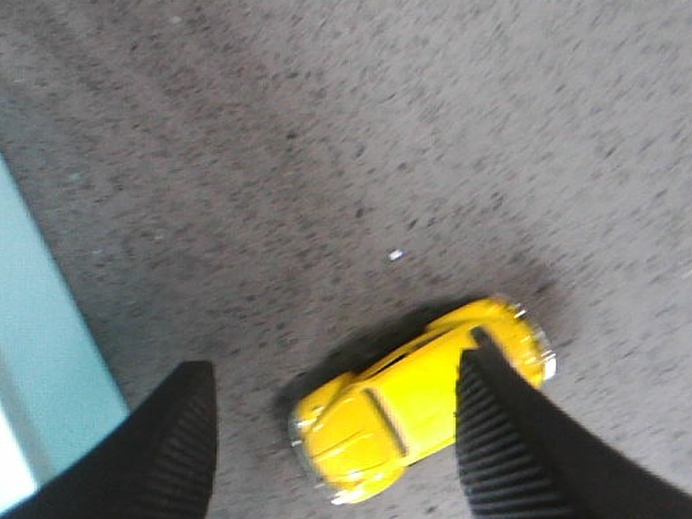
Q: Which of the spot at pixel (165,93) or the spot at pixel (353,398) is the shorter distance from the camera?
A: The spot at pixel (353,398).
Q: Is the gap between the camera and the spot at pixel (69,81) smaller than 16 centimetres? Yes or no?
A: No.
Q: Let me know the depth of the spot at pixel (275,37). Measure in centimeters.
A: 33.2 centimetres.
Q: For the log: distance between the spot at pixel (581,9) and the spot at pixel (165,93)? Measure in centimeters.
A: 21.3 centimetres.
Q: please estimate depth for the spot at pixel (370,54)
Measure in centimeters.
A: 32.5 centimetres.
